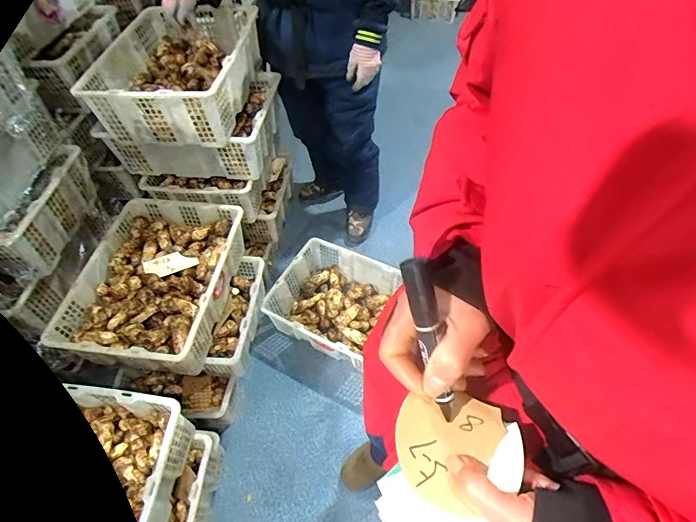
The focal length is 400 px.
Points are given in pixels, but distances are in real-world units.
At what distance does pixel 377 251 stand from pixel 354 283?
0.24m

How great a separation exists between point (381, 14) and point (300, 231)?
847 millimetres

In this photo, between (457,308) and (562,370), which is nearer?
(562,370)

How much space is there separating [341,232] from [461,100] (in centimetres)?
121.5

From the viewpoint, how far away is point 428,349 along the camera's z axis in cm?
28.7

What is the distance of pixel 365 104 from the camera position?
4.107 ft

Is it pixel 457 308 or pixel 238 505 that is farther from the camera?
pixel 238 505

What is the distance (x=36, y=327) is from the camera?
1.03 metres

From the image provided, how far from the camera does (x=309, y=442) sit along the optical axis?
119.7 centimetres

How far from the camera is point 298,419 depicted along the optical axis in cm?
123.9

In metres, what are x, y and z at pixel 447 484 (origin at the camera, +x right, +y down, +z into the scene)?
(0.071, 0.161, 0.291)

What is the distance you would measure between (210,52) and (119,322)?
0.77 m

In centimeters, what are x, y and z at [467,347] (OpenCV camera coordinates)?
(8.1, 5.9, 27.5)

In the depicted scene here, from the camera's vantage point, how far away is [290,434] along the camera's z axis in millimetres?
1211

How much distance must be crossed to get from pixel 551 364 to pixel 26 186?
1.17 metres

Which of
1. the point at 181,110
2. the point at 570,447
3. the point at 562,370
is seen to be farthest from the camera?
the point at 181,110

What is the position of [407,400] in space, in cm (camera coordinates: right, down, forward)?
(5.0, 11.8, 34.0)

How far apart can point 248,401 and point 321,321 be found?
1.111 ft

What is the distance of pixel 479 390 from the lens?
33.5 centimetres

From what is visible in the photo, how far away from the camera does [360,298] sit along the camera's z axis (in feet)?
4.61

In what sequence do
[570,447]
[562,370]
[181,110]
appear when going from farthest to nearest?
[181,110] > [570,447] > [562,370]

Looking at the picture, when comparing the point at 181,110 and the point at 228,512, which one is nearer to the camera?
the point at 181,110

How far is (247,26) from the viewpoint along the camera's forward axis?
104.1 cm
